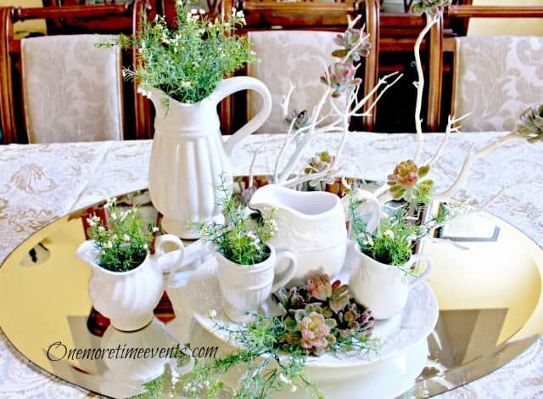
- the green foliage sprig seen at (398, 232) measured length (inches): 6
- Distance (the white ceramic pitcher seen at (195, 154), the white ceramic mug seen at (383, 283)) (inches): 15
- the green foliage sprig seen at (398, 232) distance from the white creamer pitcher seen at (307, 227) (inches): 5
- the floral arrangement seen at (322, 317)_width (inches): 5
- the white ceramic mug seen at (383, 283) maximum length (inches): 4
